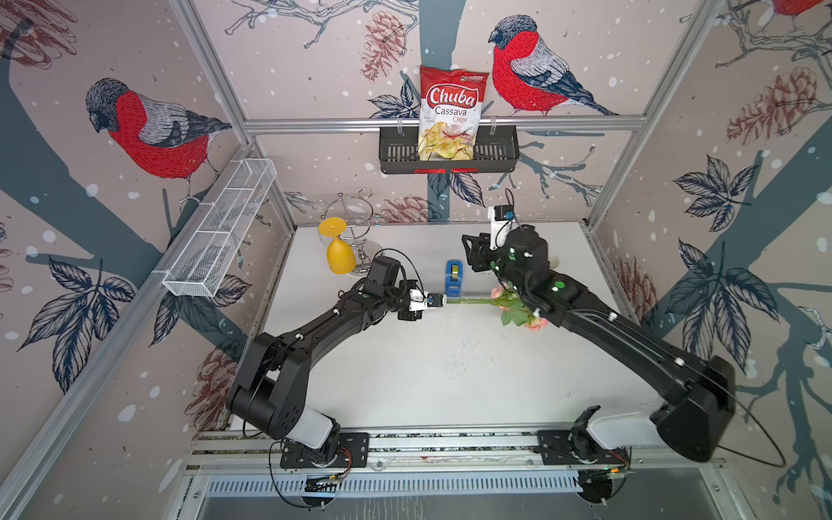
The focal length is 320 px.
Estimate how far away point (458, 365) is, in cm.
88.1
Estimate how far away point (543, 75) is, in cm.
87.7
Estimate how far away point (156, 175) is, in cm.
67.3
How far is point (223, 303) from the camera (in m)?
0.88
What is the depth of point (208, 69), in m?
0.81
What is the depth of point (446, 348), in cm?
91.4
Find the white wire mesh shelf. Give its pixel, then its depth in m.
(199, 271), 0.707 m
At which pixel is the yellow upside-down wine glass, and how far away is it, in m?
(341, 257), 0.939 m
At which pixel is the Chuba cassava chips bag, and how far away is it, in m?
(450, 101), 0.844 m
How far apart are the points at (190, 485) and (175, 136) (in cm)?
79.6
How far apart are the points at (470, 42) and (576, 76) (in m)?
0.32
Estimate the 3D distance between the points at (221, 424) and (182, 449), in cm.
10.5
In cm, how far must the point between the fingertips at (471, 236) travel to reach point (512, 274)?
18.1
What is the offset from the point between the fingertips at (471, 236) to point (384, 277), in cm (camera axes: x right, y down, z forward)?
-20.0, 9.3, -6.4
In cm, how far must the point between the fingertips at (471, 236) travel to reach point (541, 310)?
26.9
